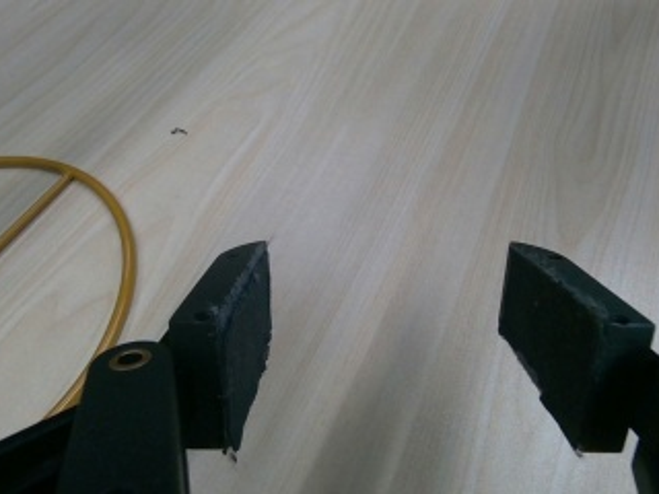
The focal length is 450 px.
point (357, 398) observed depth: 161 millimetres
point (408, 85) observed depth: 243 millimetres
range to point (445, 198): 204 millimetres
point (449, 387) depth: 161 millimetres
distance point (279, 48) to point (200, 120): 69 millimetres
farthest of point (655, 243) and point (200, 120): point (200, 120)
